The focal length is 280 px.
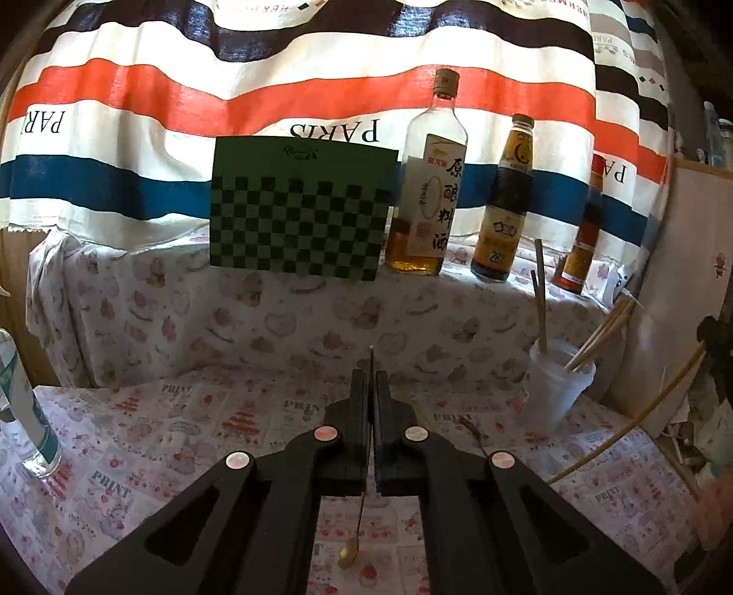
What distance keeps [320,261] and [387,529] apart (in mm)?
253

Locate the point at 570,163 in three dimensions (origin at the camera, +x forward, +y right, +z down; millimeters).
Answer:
(266, 274, -191)

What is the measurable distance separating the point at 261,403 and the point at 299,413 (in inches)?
1.80

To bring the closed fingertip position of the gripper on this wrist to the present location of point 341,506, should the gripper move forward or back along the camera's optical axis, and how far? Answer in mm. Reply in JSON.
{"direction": "forward", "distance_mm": 62}

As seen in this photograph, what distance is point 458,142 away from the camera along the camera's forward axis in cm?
26.7

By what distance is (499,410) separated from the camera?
336 millimetres

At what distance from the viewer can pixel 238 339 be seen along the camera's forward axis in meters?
0.314

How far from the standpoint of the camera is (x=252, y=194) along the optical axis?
23.3 cm

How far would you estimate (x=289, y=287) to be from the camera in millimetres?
296

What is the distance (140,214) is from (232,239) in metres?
0.166

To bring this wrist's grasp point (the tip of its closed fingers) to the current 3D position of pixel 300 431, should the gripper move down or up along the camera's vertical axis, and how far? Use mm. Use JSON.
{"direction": "down", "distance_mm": 96}

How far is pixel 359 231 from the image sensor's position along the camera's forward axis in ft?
0.858

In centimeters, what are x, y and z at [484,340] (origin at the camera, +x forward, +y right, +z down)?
(35.9, 16.4, 4.8)

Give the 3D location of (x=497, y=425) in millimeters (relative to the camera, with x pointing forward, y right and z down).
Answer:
(309, 170, 153)

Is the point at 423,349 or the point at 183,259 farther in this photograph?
the point at 423,349

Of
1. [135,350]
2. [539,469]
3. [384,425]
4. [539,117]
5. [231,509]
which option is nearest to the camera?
[231,509]

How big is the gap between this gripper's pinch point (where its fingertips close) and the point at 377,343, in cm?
20.6

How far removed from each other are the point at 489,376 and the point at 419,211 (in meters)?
0.264

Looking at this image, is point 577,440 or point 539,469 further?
point 577,440

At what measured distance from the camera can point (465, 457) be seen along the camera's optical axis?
7.0 centimetres

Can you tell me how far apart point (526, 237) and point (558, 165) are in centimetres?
11.9

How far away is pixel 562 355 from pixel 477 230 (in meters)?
0.218

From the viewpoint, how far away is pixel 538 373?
285mm

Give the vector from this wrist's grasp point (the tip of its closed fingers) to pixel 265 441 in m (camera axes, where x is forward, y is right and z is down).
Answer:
(0.114, -0.098, 0.100)

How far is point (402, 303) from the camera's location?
321 mm

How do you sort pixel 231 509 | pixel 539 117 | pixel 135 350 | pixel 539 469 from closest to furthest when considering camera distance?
pixel 231 509 → pixel 539 469 → pixel 539 117 → pixel 135 350

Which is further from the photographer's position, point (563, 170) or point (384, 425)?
point (563, 170)
